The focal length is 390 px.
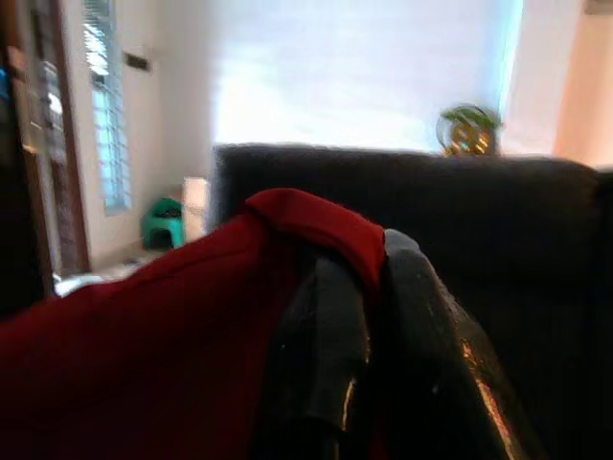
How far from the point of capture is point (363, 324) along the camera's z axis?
60 millimetres

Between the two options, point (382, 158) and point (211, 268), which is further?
point (382, 158)

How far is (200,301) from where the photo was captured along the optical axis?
94mm

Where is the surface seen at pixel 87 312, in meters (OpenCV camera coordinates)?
(-0.055, 0.022, 0.096)

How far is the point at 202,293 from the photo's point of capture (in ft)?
0.309

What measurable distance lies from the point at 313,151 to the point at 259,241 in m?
0.619

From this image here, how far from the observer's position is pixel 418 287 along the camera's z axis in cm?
6.6

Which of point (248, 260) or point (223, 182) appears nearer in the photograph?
point (248, 260)

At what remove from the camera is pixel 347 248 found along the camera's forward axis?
0.244ft

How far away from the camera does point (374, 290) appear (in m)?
0.070

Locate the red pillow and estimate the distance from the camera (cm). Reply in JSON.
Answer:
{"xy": [316, 224], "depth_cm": 8.3}

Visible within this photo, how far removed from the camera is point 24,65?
0.876 meters

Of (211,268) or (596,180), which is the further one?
(596,180)

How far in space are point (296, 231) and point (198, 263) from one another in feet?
0.097

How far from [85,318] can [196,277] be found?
0.097 ft

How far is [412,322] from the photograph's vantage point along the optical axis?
0.197ft

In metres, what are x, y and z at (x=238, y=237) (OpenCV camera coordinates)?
(-0.017, 0.003, 0.099)

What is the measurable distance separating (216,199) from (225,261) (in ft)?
2.184
